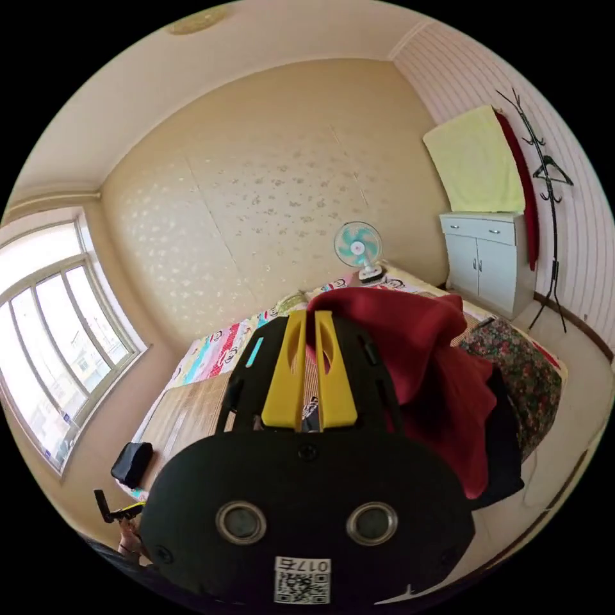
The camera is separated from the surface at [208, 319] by 1.80 metres.
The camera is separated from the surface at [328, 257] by 1.63 metres.
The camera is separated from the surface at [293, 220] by 1.47 metres.
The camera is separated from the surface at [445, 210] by 1.43 metres.
